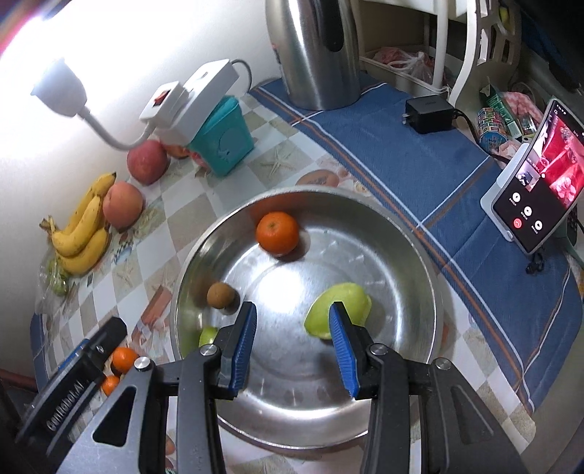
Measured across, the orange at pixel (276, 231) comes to 4.0 cm.
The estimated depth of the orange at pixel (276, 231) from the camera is 19.3 cm.
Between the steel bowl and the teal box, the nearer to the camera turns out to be the steel bowl.
